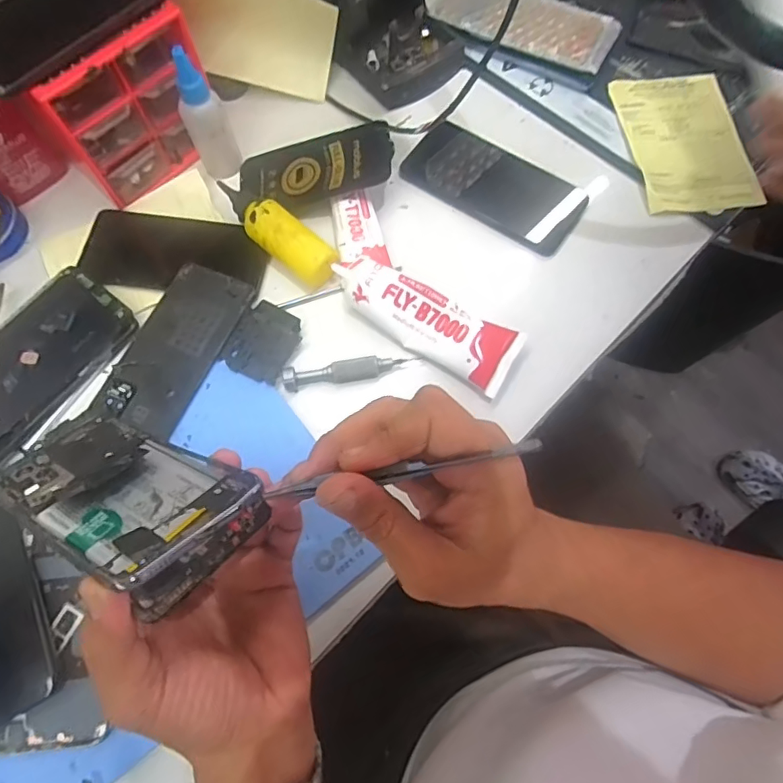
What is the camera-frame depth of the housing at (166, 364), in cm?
41.7
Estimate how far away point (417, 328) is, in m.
0.396
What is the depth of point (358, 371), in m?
0.400
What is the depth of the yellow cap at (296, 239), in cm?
43.4
